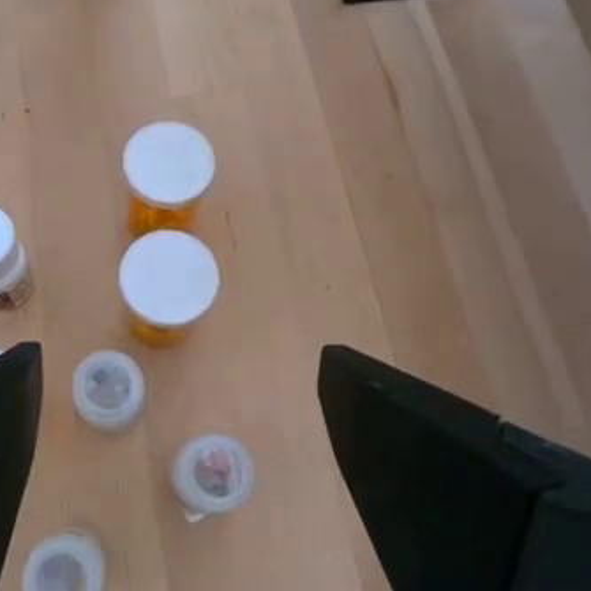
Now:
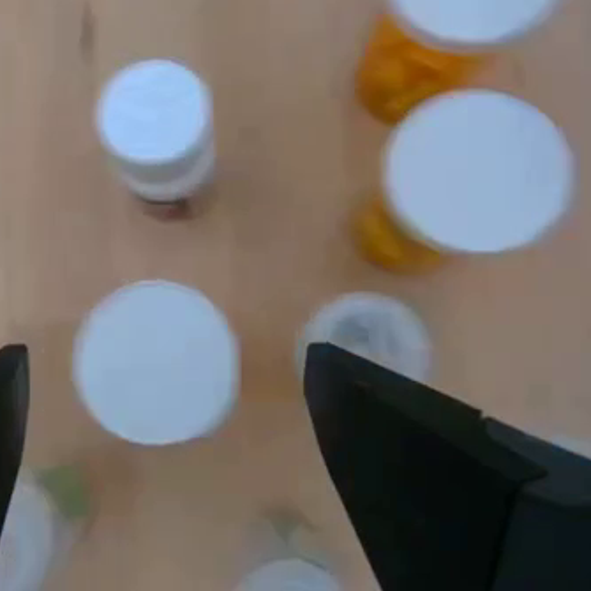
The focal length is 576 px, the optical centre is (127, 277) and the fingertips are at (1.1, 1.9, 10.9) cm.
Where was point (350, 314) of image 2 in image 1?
[98, 365]
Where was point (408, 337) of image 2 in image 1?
[133, 381]
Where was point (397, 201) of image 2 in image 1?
[124, 293]
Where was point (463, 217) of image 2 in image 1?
[159, 301]
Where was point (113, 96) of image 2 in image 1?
out of view
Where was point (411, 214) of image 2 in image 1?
[131, 300]
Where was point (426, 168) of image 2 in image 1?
[140, 272]
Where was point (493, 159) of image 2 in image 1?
[177, 269]
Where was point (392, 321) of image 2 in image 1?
[123, 370]
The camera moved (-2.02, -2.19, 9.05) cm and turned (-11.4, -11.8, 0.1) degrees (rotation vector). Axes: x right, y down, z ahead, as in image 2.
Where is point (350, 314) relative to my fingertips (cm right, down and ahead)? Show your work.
In image 1: (98, 365)
Lens distortion: small
With the camera's turn undone = (98, 365) rotated by (11.4, 11.8, -0.1) degrees = (218, 250)
Parallax in x = 218 - 350 = -132 px
Pixels from centre = 218 - 127 = 91 px
Depth = (focal length * move right - pixels from centre * move ahead) / parallax = (576 * (-2.02) - 91 * 9.05) / (-132) = (-1163.52 - 823.55) / (-132) = -1987.07 / (-132) = 15.1 cm
Right of the camera = (x - centre x) * depth / focal length = (350 - 127) * 15.1 / 576 = 5.8 cm
Down from the camera = (y - centre y) * depth / focal length = (314 - 277) * 15.1 / 576 = 1.0 cm
From the fingertips = (right, down, depth) - fingertips = (5.8, 1.0, 15.1) - (1.1, 1.9, 10.9) = (4.7, -0.9, 4.2) cm
Between the fingers? no
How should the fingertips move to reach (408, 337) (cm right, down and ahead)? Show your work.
In image 1: (133, 381)
Lens distortion: small
With the camera's turn undone = (133, 381) rotated by (11.4, 11.8, -0.1) degrees = (253, 266)
Parallax in x = 253 - 408 = -155 px
Pixels from centre = 253 - 127 = 126 px
Depth = (focal length * move right - pixels from centre * move ahead) / parallax = (576 * (-2.02) - 126 * 9.05) / (-155) = (-1163.52 - 1140.3) / (-155) = -2303.82 / (-155) = 14.9 cm
Right of the camera = (x - centre x) * depth / focal length = (408 - 127) * 14.9 / 576 = 7.3 cm
Down from the camera = (y - centre y) * depth / focal length = (337 - 277) * 14.9 / 576 = 1.6 cm
From the fingertips = (right, down, depth) - fingertips = (7.3, 1.6, 14.9) - (1.1, 1.9, 10.9) = (6.2, -0.3, 4.0) cm
Between the fingers? no
